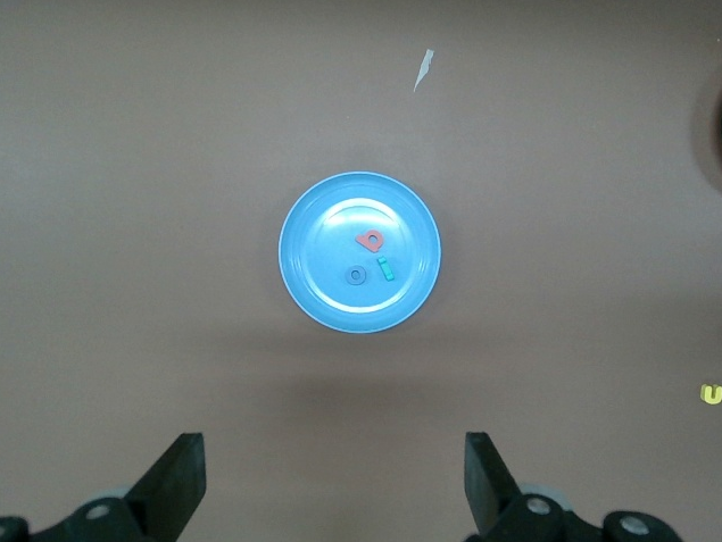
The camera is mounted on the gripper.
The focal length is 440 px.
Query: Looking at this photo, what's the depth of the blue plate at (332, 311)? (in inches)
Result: 21.9 inches
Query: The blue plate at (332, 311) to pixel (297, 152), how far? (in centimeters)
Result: 20.4 centimeters
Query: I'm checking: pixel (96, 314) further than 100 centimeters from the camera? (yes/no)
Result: no
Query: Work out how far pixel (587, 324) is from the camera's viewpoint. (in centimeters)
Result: 56.6 centimeters
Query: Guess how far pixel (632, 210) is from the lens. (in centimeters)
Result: 55.4 centimeters
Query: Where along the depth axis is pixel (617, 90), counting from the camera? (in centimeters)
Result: 54.2 centimeters
